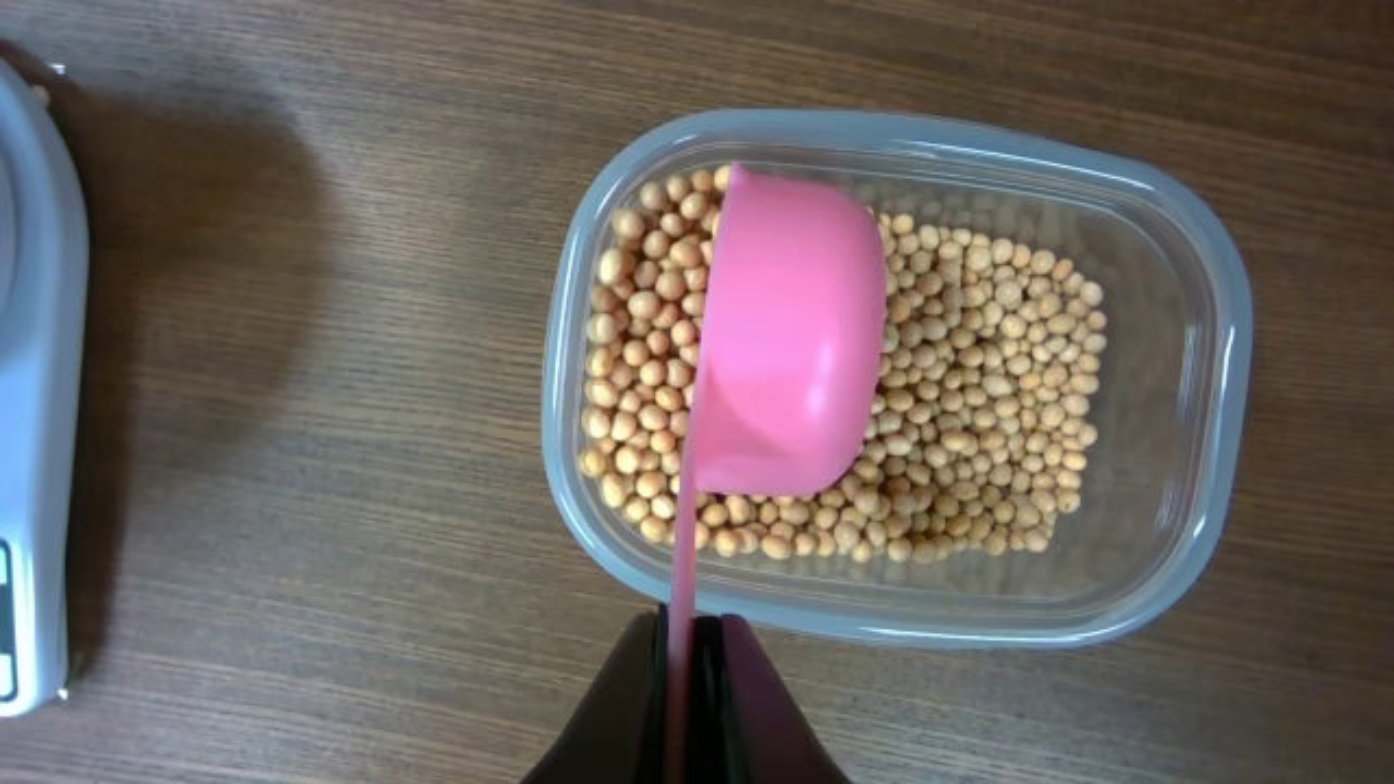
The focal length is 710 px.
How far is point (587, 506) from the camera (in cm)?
16.2
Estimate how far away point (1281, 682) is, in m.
0.238
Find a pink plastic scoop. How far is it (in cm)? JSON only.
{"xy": [796, 290], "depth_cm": 13.6}
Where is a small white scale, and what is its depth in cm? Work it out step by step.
Location: (40, 194)
Opposite edges: (44, 107), (44, 702)
Span in pixels = 702 - 107 = 595 px
True span ≈ 18.7 cm
Depth = focal length * true span / span in pixels = 710 * 18.7 / 595 = 22.3 cm
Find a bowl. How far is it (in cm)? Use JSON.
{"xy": [1081, 203], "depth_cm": 16.8}
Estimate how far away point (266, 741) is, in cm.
23.6
